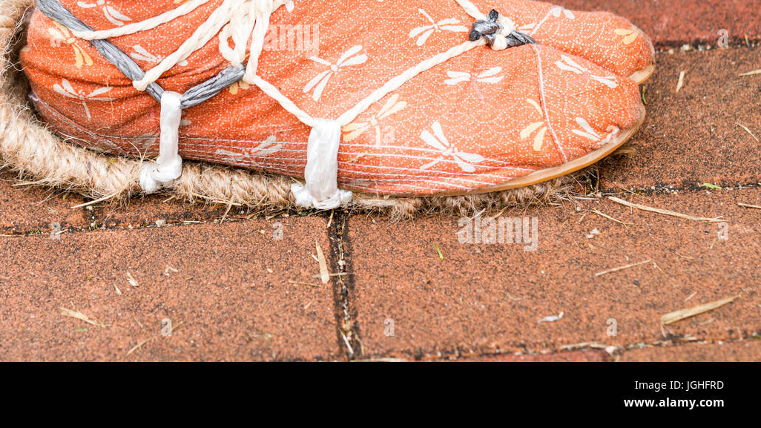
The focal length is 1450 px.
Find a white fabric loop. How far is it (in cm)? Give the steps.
Position in the image: (165, 146)
Edge pixels: (156, 189), (175, 93)
Size in pixels = √((175 − 156)² + (189 − 93)²) = 98 px
Actual size ≈ 4.2 cm
Distance = focal length × actual size / size in pixels = 1450 × 4.2 / 98 = 62.1 cm
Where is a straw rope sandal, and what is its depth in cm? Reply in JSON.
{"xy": [289, 84], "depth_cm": 60.6}
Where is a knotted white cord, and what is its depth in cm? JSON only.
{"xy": [250, 32], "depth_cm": 60.0}
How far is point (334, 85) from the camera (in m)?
0.607
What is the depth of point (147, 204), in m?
0.647
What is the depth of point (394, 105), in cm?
60.6
